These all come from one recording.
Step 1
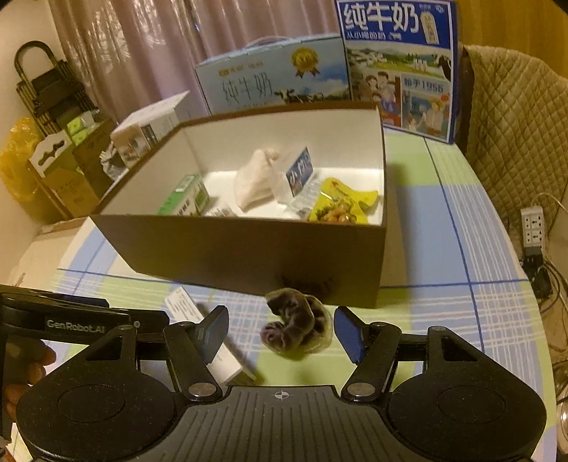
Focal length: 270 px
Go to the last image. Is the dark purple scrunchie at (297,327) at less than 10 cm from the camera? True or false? false
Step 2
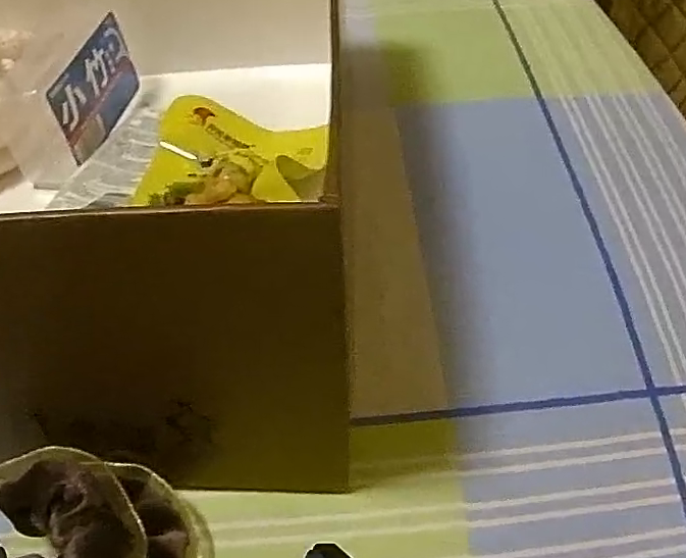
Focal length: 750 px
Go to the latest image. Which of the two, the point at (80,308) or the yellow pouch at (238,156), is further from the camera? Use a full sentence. Between the point at (80,308) and the yellow pouch at (238,156), the object deeper in the scene is the yellow pouch at (238,156).
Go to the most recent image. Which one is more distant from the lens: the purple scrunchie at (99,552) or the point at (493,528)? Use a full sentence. Seen from the camera, of the purple scrunchie at (99,552) and the point at (493,528) the further one is the point at (493,528).
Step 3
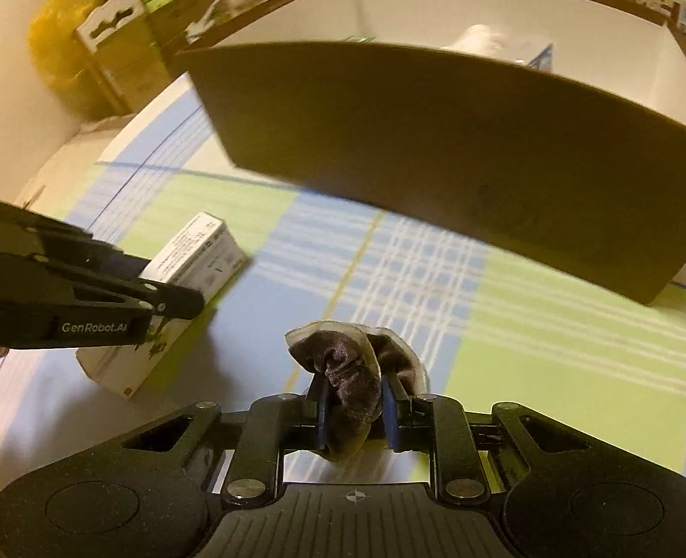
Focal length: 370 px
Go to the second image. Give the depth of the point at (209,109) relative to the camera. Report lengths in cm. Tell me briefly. The point at (209,109) is at a depth of 34.7 cm.
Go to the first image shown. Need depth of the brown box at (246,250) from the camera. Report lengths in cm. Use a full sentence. Measured from the camera, the brown box at (246,250) is 23.5 cm away.
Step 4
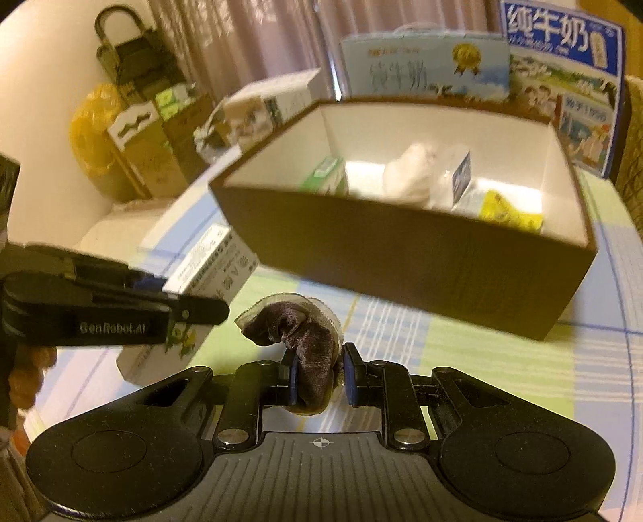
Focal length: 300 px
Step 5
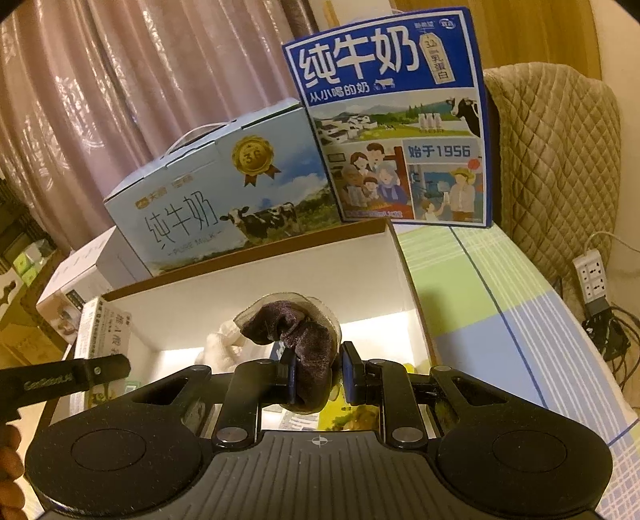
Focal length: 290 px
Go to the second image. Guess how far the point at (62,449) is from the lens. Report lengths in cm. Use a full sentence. The range from the camera to the point at (62,449) is 20.2 cm.
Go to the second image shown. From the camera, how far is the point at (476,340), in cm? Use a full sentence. The point at (476,340) appears at a camera distance of 27.3 cm.
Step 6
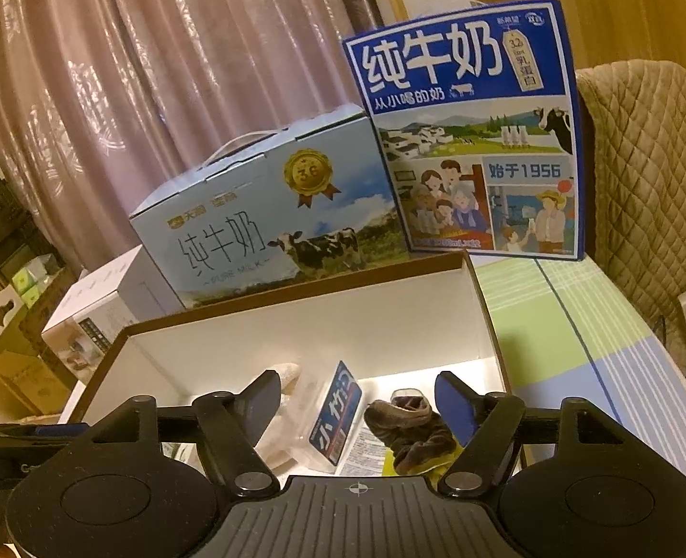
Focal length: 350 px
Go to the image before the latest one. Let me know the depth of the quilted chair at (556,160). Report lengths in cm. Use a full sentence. Judging by eye, the quilted chair at (556,160) is 36.8 cm from the camera.
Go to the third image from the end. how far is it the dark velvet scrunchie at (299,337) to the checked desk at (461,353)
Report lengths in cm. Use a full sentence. The checked desk at (461,353) lies at a distance from the dark velvet scrunchie at (299,337) of about 17.4 cm.
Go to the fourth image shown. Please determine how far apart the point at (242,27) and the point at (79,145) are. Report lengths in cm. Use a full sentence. The point at (79,145) lies at a distance from the point at (242,27) of about 100.6 cm.
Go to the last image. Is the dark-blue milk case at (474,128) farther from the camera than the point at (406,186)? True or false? false
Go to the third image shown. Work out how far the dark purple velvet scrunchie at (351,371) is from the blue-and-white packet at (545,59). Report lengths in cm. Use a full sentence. The estimated distance from the blue-and-white packet at (545,59) to the dark purple velvet scrunchie at (351,371) is 32.7 cm.
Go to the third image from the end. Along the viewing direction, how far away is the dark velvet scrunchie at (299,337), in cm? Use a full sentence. The dark velvet scrunchie at (299,337) is at a depth of 12.3 cm.
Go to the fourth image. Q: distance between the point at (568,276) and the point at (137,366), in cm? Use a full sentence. Going straight from the point at (568,276) to the point at (137,366) covers 28.7 cm.
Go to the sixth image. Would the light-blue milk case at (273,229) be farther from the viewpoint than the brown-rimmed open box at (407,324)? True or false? true
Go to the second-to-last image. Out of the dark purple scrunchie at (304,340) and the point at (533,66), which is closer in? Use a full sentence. Between the dark purple scrunchie at (304,340) and the point at (533,66), the one more in the foreground is the dark purple scrunchie at (304,340).
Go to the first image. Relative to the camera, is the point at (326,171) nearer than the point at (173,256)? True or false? false
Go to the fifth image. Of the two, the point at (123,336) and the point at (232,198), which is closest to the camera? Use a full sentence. From the camera's viewpoint, the closer of the point at (123,336) and the point at (232,198) is the point at (123,336).
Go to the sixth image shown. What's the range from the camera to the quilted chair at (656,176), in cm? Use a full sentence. The image puts the quilted chair at (656,176) at a depth of 35.1 cm.
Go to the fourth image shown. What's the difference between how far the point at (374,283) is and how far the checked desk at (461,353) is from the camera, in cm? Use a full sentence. The range offset of the point at (374,283) beyond the checked desk at (461,353) is 4.2 cm.
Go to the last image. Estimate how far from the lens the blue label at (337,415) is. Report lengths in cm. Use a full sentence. The distance from the camera to the blue label at (337,415) is 26.3 cm.
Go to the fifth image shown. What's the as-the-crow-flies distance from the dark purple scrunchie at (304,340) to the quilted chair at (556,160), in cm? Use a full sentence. The actual distance between the dark purple scrunchie at (304,340) and the quilted chair at (556,160) is close to 53.6 cm.
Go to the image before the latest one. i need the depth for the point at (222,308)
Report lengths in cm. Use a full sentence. The distance from the camera to the point at (222,308) is 29.9 cm.
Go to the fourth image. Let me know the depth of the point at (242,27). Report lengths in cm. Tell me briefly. The depth at the point at (242,27) is 109.3 cm.
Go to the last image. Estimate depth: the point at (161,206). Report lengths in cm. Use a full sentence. The distance between the lens and the point at (161,206) is 33.5 cm.
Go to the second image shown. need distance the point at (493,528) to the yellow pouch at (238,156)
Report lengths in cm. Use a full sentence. The distance separating the point at (493,528) and the yellow pouch at (238,156) is roughly 18.8 cm.
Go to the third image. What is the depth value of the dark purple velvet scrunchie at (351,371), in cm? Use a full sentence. The distance between the lens and the dark purple velvet scrunchie at (351,371) is 12.0 cm.
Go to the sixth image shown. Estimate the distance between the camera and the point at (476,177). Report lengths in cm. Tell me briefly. The point at (476,177) is at a depth of 35.1 cm.
